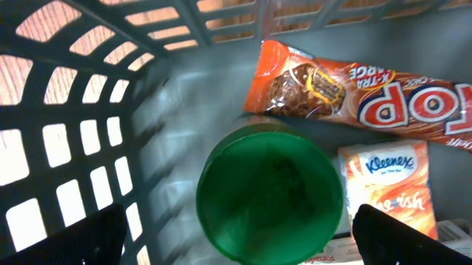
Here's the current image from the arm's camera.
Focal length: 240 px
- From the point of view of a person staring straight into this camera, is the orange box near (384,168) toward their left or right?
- Left.
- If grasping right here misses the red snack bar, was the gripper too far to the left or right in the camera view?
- Left.
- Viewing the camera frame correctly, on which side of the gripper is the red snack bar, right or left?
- Right.
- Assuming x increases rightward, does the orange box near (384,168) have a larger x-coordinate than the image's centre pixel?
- Yes.
